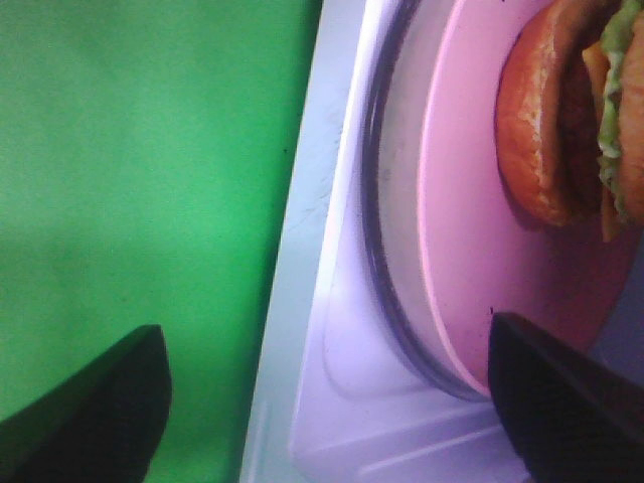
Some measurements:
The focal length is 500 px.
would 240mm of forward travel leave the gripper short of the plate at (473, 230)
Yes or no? No
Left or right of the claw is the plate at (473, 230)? right
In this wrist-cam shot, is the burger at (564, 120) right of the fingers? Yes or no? Yes
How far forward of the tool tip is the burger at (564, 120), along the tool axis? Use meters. 0.112
